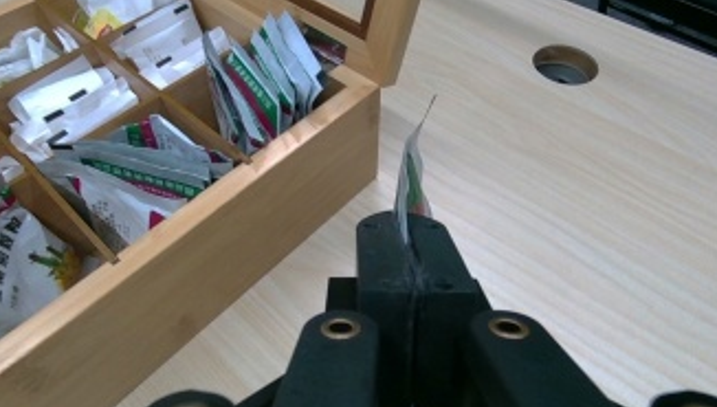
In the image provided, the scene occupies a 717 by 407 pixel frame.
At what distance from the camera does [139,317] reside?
0.20 m

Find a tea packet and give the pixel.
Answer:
(412, 188)

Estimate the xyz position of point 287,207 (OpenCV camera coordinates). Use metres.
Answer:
(-0.037, 0.002, 0.246)

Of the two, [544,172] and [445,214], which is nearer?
[445,214]

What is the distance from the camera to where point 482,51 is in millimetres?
389

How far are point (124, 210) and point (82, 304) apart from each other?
5.5 centimetres

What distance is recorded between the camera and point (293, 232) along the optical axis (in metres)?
0.27

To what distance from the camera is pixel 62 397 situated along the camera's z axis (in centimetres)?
19.1

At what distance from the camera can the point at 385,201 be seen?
0.978ft

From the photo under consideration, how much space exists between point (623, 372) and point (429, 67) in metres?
0.25

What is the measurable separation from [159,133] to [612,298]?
25.4 cm

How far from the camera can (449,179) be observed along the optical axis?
30.8 cm

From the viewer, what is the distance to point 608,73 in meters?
0.37

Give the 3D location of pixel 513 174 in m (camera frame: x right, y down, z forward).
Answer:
(0.100, -0.018, 0.310)

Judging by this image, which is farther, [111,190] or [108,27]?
[108,27]

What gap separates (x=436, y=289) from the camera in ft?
0.25

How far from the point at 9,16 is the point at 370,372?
349 millimetres

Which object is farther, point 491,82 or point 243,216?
point 491,82
